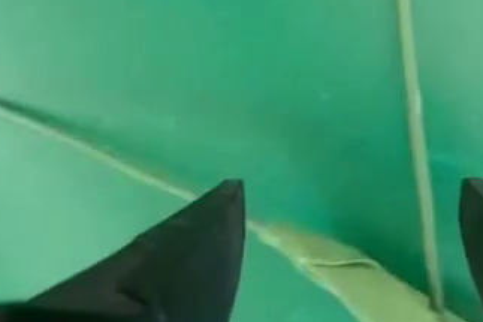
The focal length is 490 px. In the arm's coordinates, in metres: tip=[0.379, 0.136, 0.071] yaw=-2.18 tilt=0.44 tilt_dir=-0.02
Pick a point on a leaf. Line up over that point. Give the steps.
Leaf: at (365, 285)
Where the gripper would land: (388, 166)
Offset right in the image ≈ -0.007 m
Offset up in the image ≈ -0.041 m
Image right, in the arm's axes = (cos(yaw), sin(yaw)) = (cos(-2.18), sin(-2.18)) = (-0.572, -0.820)
Image up, in the arm's axes = (-sin(yaw), cos(yaw)) = (0.820, -0.572)
Move = offset right × image right + offset up × image up = -0.007 × (-0.572, -0.820) + (-0.041) × (0.820, -0.572) = (-0.030, 0.029) m
New position = tip + move = (0.379, 0.136) + (-0.030, 0.029) = (0.349, 0.165) m
Distance to move = √((-0.030)² + 0.029²) = 0.042 m
Lined up to begin with (within 0.02 m)? 0.042 ≥ 0.02, so no
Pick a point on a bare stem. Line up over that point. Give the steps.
Bare stem: at (407, 75)
Where the gripper would land: (388, 166)
Offset right in the image ≈ 0.007 m
Offset up in the image ≈ 0.033 m
Image right, in the arm's axes = (cos(yaw), sin(yaw)) = (cos(-2.18), sin(-2.18)) = (-0.572, -0.820)
Image up, in the arm's axes = (-sin(yaw), cos(yaw)) = (0.820, -0.572)
Move = offset right × image right + offset up × image up = 0.007 × (-0.572, -0.820) + 0.033 × (0.820, -0.572) = (0.023, -0.025) m
New position = tip + move = (0.379, 0.136) + (0.023, -0.025) = (0.402, 0.111) m
Distance to move = √(0.023² + (-0.025)²) = 0.034 m
Lined up to begin with (within 0.02 m)? 0.034 ≥ 0.02, so no
